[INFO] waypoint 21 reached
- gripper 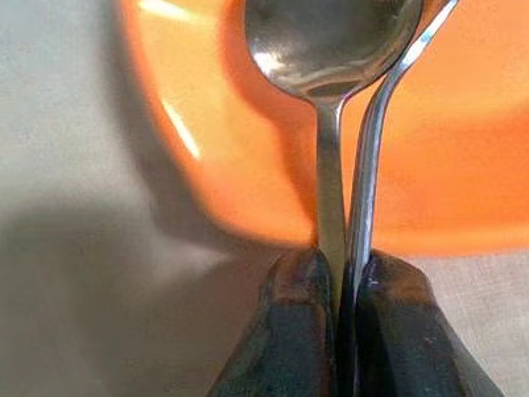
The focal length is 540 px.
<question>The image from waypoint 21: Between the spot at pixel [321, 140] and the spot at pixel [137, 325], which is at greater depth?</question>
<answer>The spot at pixel [137, 325].</answer>
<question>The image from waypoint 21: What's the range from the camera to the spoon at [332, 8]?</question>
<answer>0.126 meters.</answer>
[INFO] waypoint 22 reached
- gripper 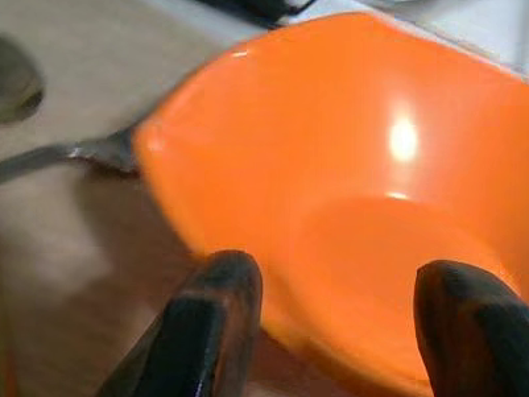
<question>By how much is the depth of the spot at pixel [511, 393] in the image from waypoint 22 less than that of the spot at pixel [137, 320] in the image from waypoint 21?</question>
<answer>0.084 meters.</answer>
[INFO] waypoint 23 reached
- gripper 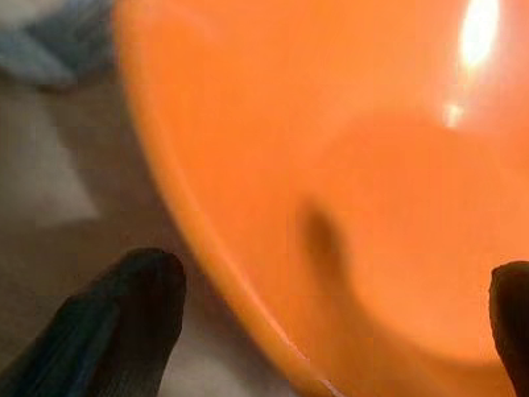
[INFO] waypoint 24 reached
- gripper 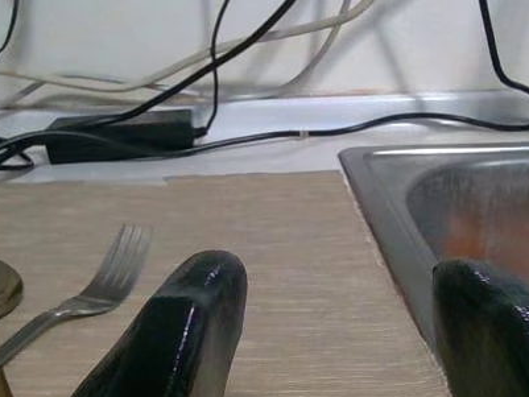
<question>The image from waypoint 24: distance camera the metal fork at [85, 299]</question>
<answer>0.272 meters.</answer>
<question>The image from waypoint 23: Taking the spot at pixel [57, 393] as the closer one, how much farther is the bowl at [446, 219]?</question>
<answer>0.106 meters.</answer>
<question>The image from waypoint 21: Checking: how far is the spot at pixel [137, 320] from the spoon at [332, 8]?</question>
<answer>0.093 meters.</answer>
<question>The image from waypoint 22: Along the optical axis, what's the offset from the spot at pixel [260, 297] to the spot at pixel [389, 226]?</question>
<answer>0.110 meters.</answer>
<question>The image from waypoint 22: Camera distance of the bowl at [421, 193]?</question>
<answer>0.231 meters.</answer>
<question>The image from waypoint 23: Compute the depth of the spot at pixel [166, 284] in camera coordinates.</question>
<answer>0.094 meters.</answer>
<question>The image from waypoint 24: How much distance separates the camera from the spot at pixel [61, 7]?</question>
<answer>0.519 meters.</answer>
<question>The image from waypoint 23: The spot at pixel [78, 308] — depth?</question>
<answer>0.074 meters.</answer>
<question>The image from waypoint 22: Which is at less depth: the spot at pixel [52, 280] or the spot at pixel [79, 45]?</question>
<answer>The spot at pixel [52, 280].</answer>
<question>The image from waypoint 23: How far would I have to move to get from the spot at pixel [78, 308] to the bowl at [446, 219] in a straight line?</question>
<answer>0.125 meters.</answer>
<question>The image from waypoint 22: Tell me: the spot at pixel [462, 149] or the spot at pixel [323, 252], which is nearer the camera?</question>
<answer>The spot at pixel [323, 252].</answer>
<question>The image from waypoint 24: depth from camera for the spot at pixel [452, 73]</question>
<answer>0.550 meters.</answer>
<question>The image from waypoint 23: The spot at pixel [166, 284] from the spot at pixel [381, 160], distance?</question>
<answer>0.099 meters.</answer>
